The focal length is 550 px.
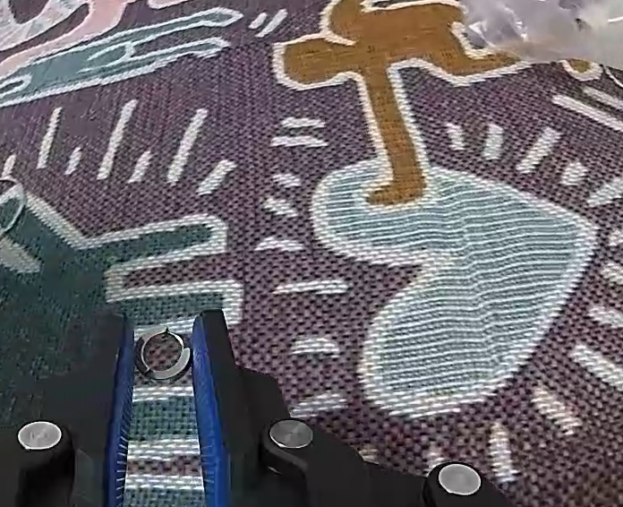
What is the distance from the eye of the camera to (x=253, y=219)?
0.223 metres

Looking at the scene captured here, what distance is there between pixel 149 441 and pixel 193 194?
0.111 m

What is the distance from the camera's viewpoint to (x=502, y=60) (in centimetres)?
26.6

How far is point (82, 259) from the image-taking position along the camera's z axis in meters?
0.221

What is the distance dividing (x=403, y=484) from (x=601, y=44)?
207 mm

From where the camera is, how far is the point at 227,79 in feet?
0.941

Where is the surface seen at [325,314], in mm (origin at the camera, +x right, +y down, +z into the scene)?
(5, 21, 193)

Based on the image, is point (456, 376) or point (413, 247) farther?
point (413, 247)

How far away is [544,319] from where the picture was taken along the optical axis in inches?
7.05

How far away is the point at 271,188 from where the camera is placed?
23.3 centimetres

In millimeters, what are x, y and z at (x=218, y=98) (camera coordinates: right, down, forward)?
(-47, -80, 278)

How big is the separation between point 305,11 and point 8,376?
0.872 feet

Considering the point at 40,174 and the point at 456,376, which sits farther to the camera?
the point at 40,174

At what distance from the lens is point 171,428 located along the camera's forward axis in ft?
0.559

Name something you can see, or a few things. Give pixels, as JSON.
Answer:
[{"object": "small silver ring", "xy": [165, 355]}]

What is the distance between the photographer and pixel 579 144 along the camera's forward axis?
0.737ft

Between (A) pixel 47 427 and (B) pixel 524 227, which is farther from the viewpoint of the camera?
(B) pixel 524 227

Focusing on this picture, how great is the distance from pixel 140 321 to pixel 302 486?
13.9 cm
